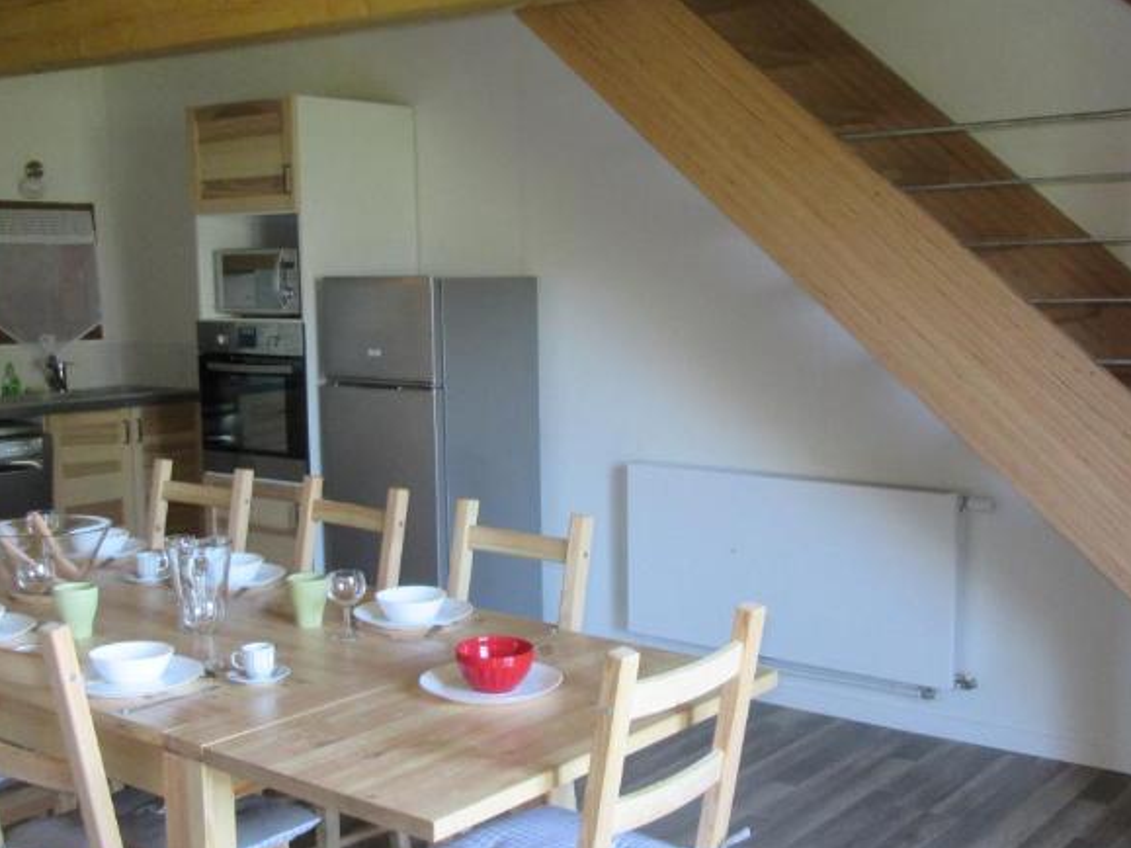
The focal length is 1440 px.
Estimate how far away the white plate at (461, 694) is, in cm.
246.7
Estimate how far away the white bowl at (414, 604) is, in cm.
288.3
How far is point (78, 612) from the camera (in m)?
2.750
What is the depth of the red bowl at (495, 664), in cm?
241.2
